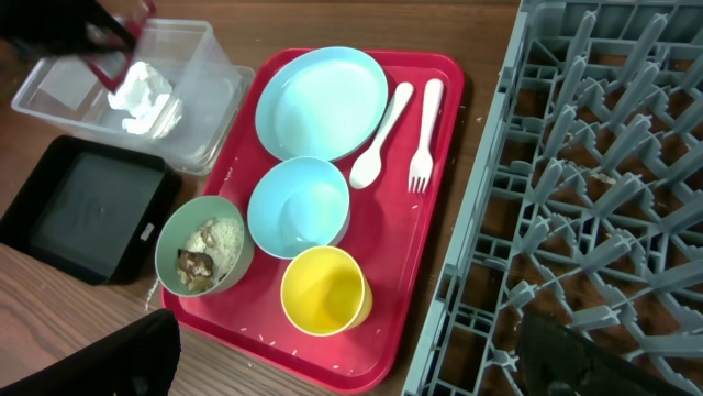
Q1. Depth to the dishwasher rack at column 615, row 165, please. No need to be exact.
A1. It's about 34 centimeters away.

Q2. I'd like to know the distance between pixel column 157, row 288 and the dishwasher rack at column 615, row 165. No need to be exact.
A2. ~54 centimeters

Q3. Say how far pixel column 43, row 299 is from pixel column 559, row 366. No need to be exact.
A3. 65 centimeters

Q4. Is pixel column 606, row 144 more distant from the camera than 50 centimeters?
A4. No

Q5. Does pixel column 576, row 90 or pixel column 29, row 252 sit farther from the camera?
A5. Pixel column 29, row 252 is the farther one.

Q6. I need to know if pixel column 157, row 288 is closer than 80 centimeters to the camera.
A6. Yes

